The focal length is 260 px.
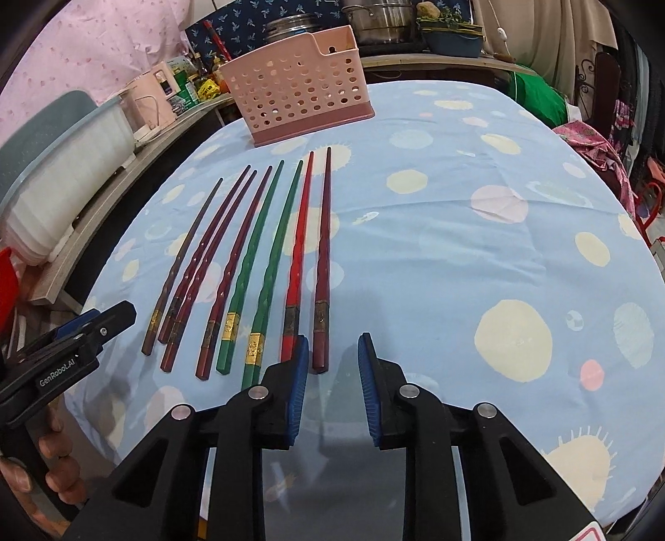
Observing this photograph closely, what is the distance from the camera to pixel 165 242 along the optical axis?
25.4 cm

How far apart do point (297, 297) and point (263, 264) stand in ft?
0.15

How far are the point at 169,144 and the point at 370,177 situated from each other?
0.53 meters

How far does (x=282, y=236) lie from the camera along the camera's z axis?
0.638 ft

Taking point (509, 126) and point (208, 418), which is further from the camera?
point (509, 126)

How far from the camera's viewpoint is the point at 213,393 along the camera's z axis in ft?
0.44

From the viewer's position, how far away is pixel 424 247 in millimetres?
156

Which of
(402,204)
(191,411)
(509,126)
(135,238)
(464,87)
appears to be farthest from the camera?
(464,87)

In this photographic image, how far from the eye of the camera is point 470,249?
14.6 cm

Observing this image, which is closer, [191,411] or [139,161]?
[191,411]

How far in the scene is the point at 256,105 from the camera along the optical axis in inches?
11.41

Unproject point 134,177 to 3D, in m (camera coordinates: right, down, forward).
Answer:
(-0.387, -0.197, 0.357)

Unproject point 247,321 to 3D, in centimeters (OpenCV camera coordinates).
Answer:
(-5.6, 2.7, 15.8)

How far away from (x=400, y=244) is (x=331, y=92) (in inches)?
10.19

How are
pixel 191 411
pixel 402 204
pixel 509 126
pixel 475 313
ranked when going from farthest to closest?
pixel 509 126
pixel 402 204
pixel 475 313
pixel 191 411

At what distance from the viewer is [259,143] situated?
341mm

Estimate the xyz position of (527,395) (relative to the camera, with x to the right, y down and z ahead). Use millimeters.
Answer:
(94, 56, 89)

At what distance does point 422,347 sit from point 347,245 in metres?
0.09

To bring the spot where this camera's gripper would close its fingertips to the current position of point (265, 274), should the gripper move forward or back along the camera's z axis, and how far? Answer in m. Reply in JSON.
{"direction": "forward", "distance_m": 0.045}

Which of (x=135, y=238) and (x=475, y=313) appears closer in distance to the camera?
(x=475, y=313)

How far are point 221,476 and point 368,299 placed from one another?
118 millimetres

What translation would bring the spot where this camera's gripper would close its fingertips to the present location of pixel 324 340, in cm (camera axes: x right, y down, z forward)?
(-0.6, -0.4, 0.6)

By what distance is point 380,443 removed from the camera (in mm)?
63

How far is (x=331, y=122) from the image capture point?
1.030ft

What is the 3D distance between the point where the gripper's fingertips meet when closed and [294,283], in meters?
0.06

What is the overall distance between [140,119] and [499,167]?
3.107 ft

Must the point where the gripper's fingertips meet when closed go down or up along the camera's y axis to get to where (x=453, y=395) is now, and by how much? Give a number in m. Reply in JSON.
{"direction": "down", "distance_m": 0.018}
